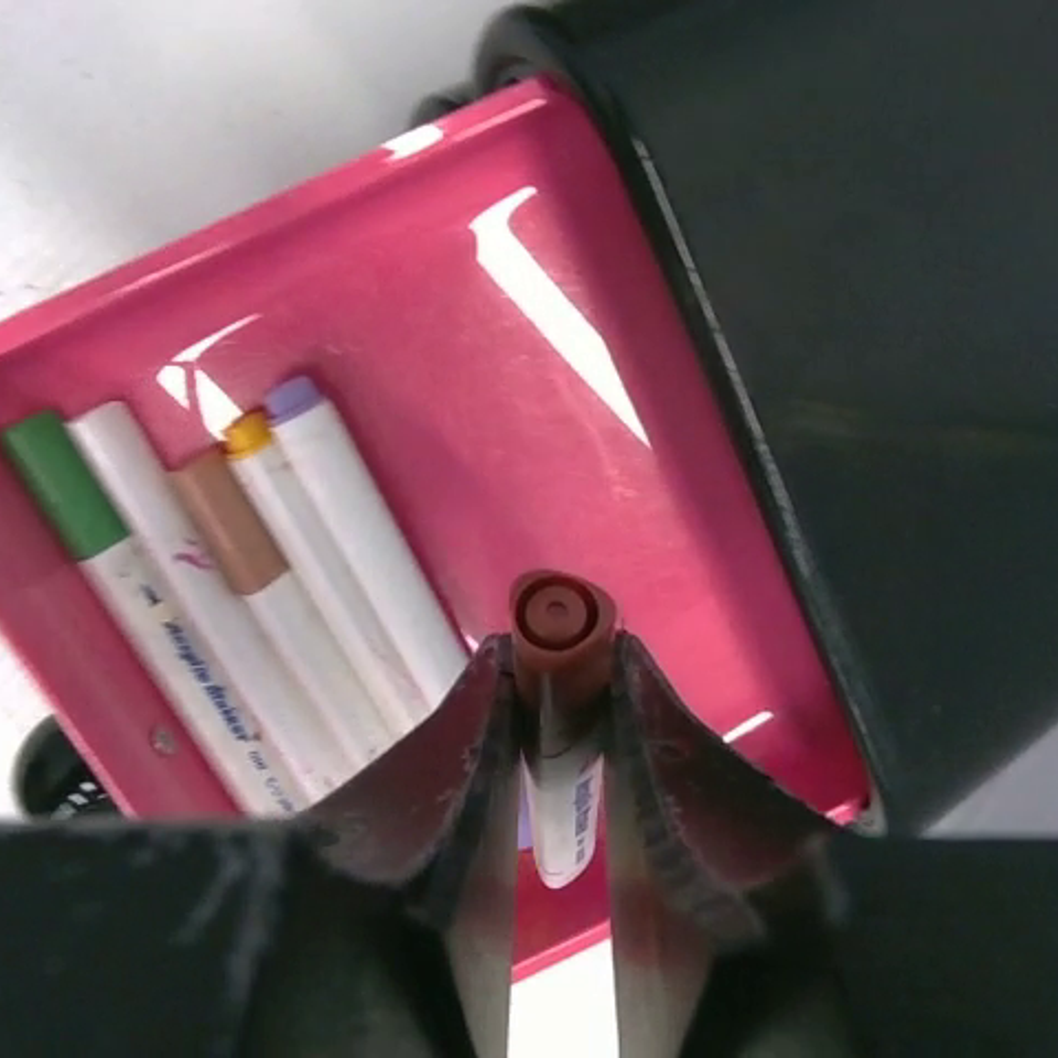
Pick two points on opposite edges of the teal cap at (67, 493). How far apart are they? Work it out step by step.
Physical span ≈ 2.9 cm
Edge pixels: (24, 422), (103, 550)
Apparent span = √((103 - 24)² + (550 - 422)²) = 150 px
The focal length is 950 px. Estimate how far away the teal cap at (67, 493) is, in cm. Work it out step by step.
Distance from the camera = focal length × physical span / apparent span = 950 × 2.9 / 150 = 18.4 cm
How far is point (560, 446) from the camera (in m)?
0.215
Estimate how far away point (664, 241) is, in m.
0.160
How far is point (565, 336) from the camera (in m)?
0.207
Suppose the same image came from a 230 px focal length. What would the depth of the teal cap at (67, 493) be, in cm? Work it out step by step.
Distance from the camera = focal length × physical span / apparent span = 230 × 2.9 / 150 = 4.4 cm
